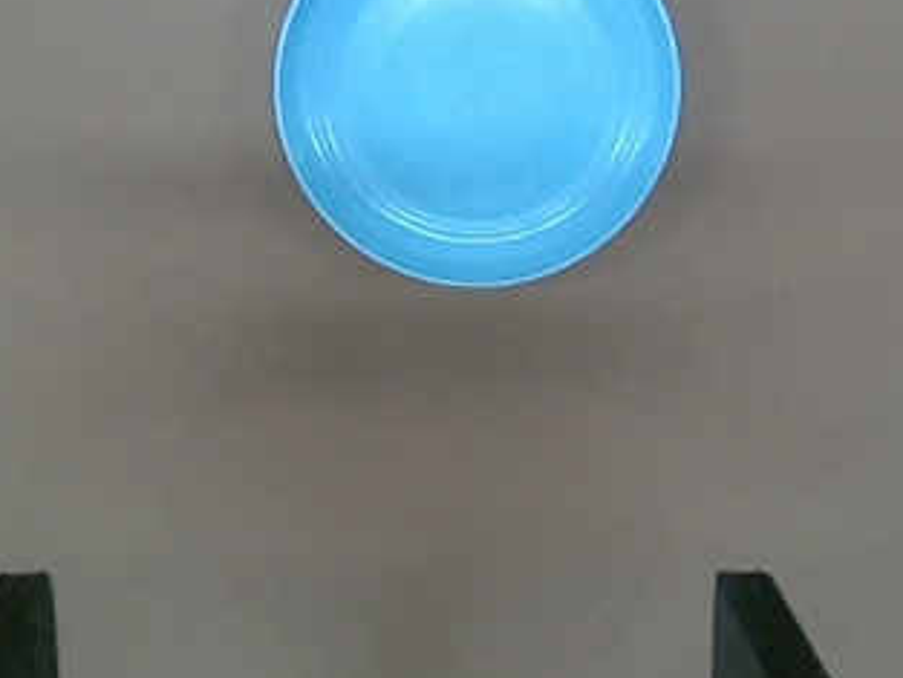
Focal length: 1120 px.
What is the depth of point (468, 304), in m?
0.592
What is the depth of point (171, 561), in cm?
62.5
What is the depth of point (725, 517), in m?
0.620
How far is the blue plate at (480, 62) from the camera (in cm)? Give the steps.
Actual size ≈ 19.7 cm
Opposite edges: (275, 86), (679, 86)
Apparent size = 679 - 275 = 404 px
Depth = focal length * actual size / apparent size = 1120 * 19.7 / 404 = 54.6 cm
